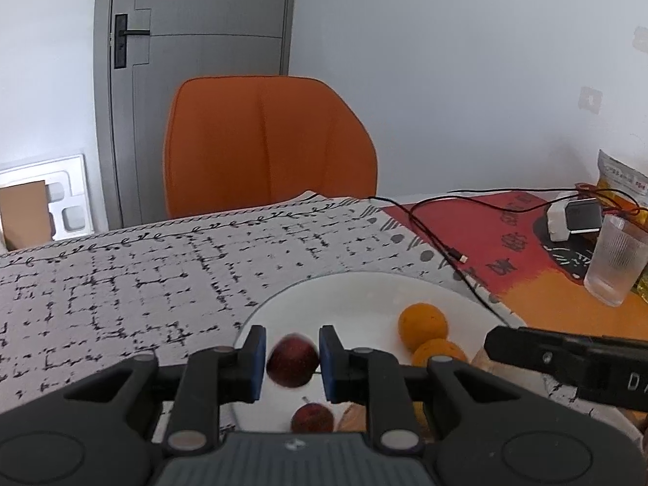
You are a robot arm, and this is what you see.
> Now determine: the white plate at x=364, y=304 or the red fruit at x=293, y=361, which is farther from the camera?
The white plate.
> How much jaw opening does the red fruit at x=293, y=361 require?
1.7 centimeters wide.
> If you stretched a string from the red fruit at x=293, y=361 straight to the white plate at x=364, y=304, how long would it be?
approx 16.1 centimeters
